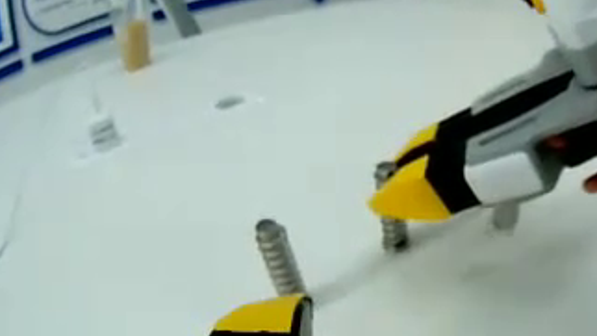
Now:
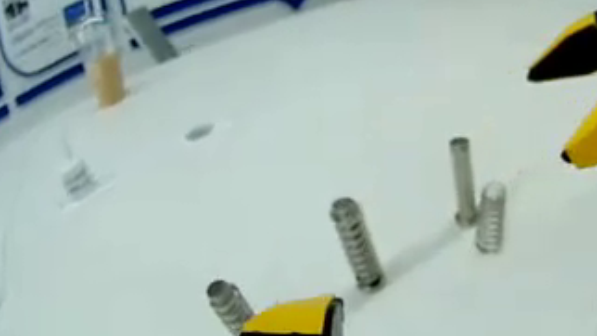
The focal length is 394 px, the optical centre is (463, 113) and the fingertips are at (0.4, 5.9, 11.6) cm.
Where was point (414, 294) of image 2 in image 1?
[428, 267]
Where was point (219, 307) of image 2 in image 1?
[264, 242]
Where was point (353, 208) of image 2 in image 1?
[393, 171]
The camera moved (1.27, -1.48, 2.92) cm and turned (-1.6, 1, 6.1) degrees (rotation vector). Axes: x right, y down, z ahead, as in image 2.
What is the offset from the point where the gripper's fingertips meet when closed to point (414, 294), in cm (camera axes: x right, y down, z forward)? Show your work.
In image 1: (428, 267)
Lens distortion: too large to triangulate
Depth by eye ≈ 19.3 cm
Right of the camera ≈ -2.6 cm
Down from the camera ≈ 9.6 cm
Offset = (right, down, depth) − fingertips = (-2.6, 9.6, 19.3) − (0.4, 5.9, 11.6) = (-3.0, 3.7, 7.7) cm
Between the fingers? no
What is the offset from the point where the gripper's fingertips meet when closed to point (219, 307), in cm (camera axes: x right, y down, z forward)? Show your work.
In image 1: (264, 242)
Lens distortion: too large to triangulate
Depth by eye ≈ 12.3 cm
Right of the camera ≈ -9.9 cm
Down from the camera ≈ 7.8 cm
Offset = (right, down, depth) − fingertips = (-9.9, 7.8, 12.3) − (0.4, 5.9, 11.6) = (-10.3, 1.9, 0.7) cm
Between the fingers? no
